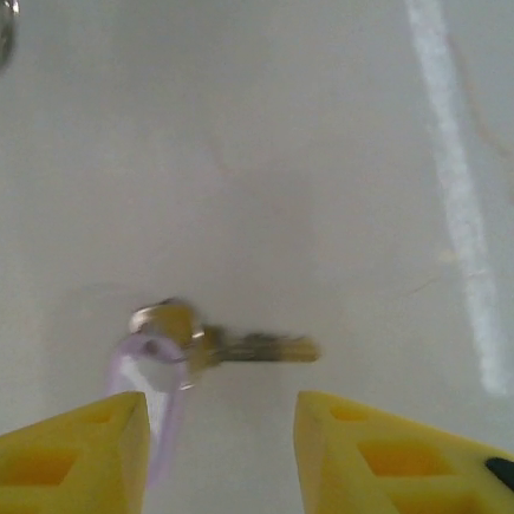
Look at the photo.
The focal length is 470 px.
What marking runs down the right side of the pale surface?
A whitish stripe
How far do I need to slide sideways to line up with the key at (214, 340) in meters?
left by 0.002 meters
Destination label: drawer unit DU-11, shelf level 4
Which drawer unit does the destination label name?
DU-11
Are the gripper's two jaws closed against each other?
No, there is a wide gap between them.
Along the approach direction, how far must the gripper still advance to reach the key at (214, 340) in meters?
0.037 meters
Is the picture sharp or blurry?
Blurry
